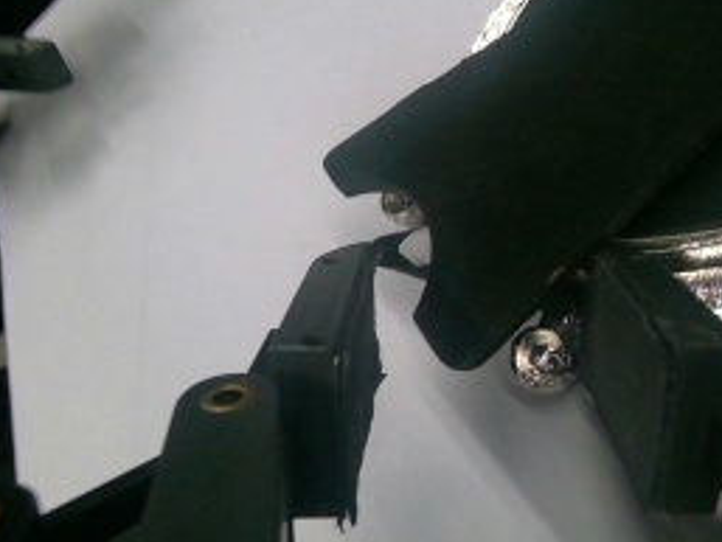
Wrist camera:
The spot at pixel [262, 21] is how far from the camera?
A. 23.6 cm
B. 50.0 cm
A.
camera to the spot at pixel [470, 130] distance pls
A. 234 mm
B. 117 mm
B.
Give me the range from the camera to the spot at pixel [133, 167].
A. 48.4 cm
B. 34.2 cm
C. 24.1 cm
C.
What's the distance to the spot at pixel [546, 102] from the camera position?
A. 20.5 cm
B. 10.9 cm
B.
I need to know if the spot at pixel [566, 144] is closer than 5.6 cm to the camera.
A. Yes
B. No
B.
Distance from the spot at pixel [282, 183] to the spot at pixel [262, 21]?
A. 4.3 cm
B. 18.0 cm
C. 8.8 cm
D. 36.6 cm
C.
